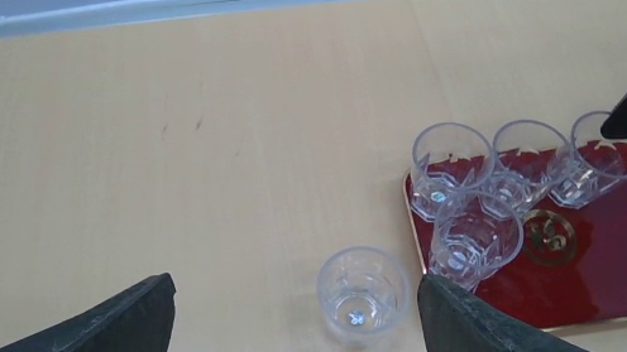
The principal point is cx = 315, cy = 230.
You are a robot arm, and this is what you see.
Query: camera frame (x right, y down, z forward): where is the gold emblem relative to the fingertip point, in meters?
Result: (0.209, -0.005, 0.279)
